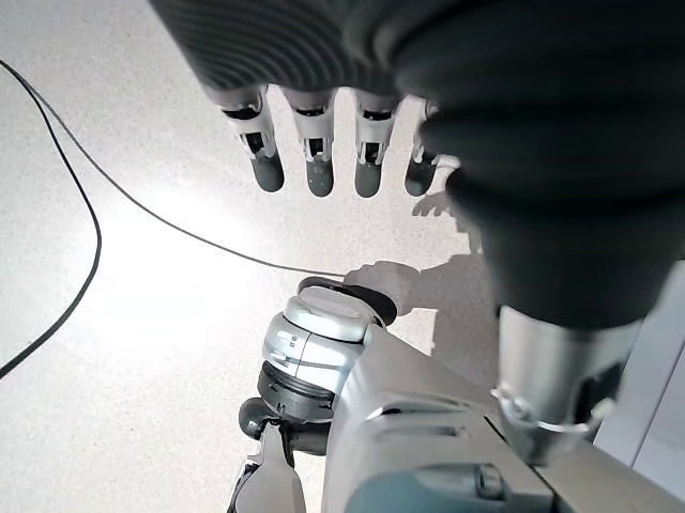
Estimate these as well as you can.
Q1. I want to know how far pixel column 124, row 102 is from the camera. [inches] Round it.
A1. 21

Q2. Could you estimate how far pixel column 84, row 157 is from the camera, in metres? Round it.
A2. 0.53

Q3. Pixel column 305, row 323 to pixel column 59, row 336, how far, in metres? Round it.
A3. 0.51

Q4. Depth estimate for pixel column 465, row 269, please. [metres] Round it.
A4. 0.66

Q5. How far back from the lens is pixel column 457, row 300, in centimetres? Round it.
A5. 66

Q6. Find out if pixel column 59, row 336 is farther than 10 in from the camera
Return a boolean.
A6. True

